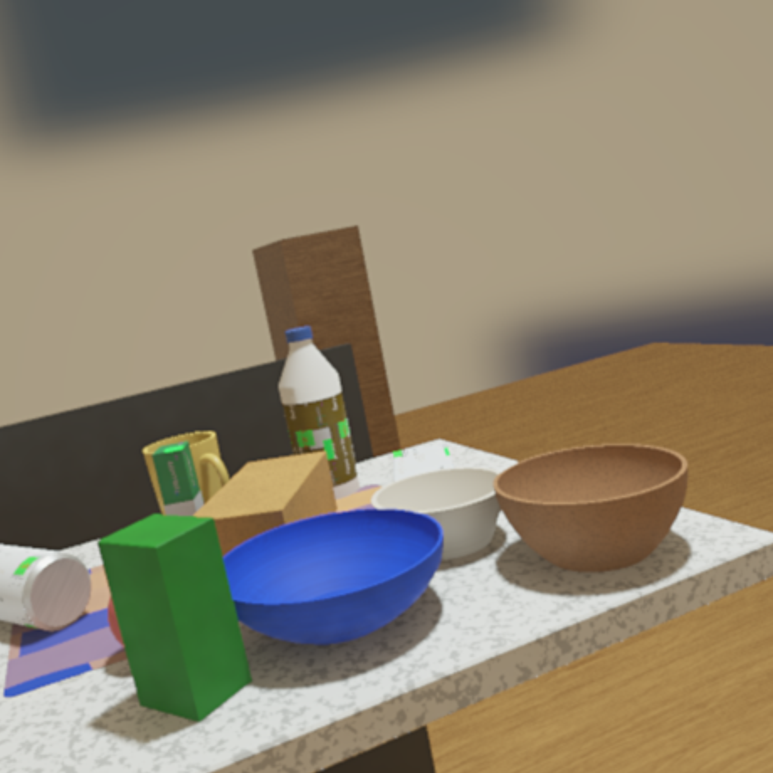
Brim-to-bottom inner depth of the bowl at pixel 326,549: 5.2 cm
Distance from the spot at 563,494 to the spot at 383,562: 16.9 cm
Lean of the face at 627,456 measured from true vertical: 7°
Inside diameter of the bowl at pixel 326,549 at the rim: 17.1 cm
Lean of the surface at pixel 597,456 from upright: 8°
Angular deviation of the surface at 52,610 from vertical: 0°
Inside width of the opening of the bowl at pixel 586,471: 13.9 cm
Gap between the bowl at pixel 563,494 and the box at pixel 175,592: 21.7 cm
